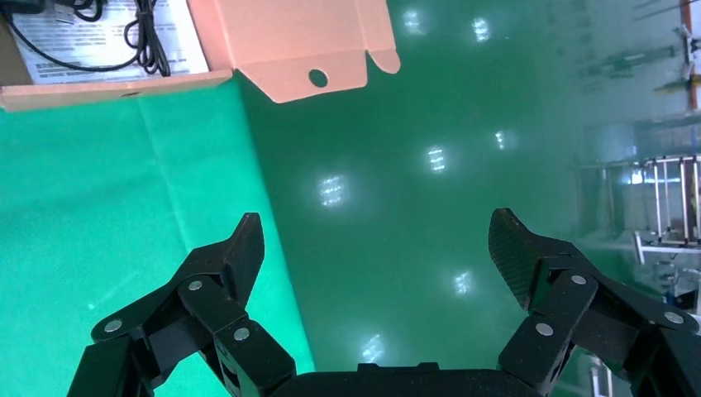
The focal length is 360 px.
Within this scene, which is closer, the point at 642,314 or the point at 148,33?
the point at 642,314

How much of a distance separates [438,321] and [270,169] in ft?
1.30

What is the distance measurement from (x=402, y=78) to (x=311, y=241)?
0.976ft

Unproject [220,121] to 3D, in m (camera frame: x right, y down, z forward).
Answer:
(-0.150, -0.092, 0.406)

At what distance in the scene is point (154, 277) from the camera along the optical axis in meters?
0.36

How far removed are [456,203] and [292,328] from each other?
365 mm

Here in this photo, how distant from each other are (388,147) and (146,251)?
1.179ft

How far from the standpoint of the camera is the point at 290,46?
0.43m

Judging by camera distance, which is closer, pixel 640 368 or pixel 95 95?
pixel 640 368

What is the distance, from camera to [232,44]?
1.250ft

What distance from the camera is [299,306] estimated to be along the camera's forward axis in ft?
1.52

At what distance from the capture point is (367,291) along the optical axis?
53.5 centimetres

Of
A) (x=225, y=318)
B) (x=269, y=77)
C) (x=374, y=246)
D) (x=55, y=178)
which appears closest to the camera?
(x=225, y=318)

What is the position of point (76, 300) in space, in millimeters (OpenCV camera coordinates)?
(-245, 87, 317)

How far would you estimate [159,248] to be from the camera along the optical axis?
1.184 feet

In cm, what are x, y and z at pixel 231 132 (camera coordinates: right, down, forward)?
(-13.9, -8.0, 41.4)

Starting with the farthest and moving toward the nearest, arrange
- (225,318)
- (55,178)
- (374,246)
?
(374,246)
(55,178)
(225,318)

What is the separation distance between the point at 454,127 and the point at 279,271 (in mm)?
401

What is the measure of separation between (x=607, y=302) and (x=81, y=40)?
1.402 feet

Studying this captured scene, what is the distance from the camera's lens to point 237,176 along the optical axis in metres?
0.42

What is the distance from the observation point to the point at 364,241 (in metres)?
0.53

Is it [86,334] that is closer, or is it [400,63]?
[86,334]

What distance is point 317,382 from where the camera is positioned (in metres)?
0.07
